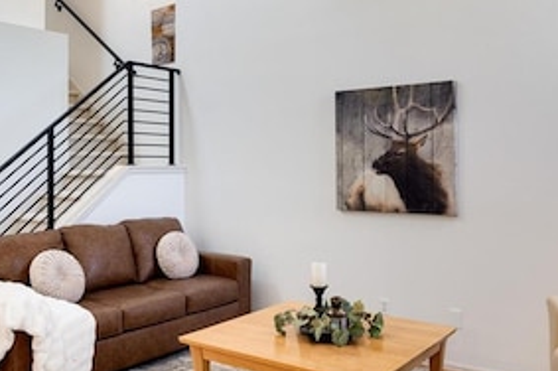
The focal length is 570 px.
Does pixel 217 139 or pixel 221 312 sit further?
pixel 217 139

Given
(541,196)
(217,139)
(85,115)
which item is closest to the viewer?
(541,196)

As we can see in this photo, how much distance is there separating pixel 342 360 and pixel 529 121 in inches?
83.0

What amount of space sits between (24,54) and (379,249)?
385 cm

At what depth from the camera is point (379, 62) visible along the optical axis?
4385 millimetres

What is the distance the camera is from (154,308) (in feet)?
12.9

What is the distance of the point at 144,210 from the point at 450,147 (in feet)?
8.78

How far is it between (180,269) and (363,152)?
173 cm

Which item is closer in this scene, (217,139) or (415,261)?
(415,261)

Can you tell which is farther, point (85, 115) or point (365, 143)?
point (85, 115)

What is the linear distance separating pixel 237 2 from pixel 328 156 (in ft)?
5.51

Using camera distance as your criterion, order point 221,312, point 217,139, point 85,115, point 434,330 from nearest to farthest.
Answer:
point 434,330
point 221,312
point 217,139
point 85,115

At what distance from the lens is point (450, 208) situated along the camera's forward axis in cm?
409

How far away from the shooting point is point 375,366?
2.65 meters

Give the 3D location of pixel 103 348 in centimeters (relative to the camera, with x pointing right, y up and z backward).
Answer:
(-112, -103, -354)

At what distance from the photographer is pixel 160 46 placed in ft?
21.6

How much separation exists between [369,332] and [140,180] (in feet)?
9.17

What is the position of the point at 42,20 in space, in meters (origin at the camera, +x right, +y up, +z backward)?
(-2.64, 1.83, -6.09)

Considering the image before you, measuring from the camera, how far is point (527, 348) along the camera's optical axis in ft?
12.7

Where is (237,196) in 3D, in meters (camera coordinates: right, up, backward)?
(-0.40, -0.10, -5.21)

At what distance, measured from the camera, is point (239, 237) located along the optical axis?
17.1ft

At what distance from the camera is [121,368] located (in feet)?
12.1

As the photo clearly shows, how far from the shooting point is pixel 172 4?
6480 mm
